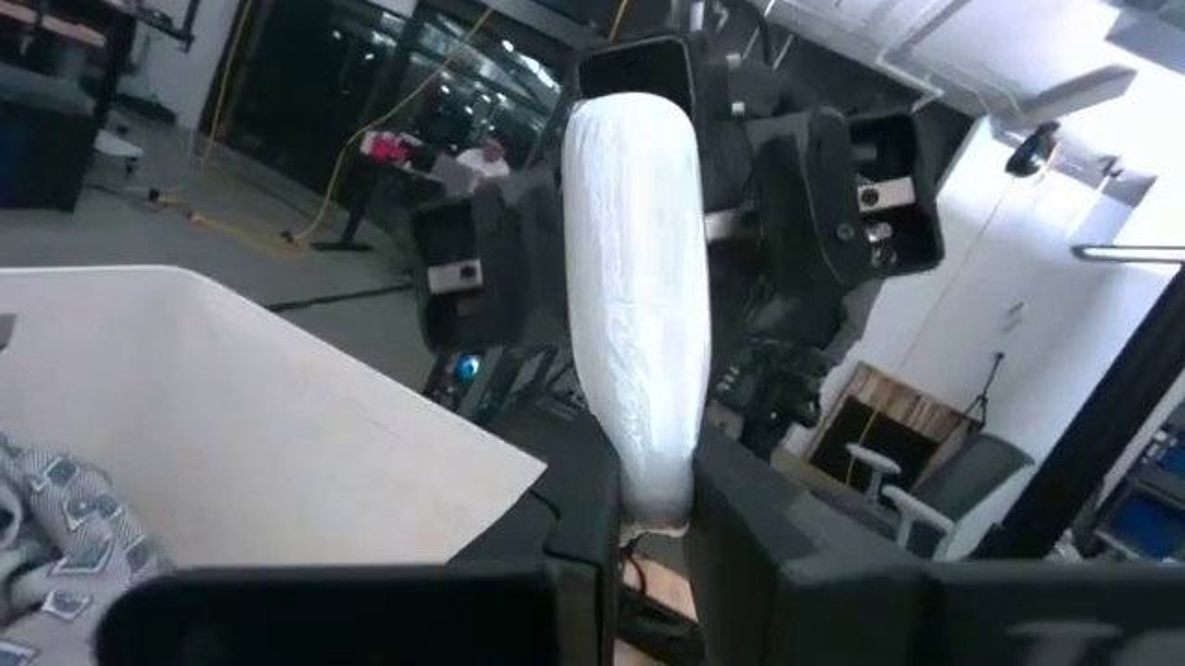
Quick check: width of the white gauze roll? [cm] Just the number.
2.2
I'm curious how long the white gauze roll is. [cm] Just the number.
7.1
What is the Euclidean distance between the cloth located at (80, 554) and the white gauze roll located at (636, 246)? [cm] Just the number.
32.3
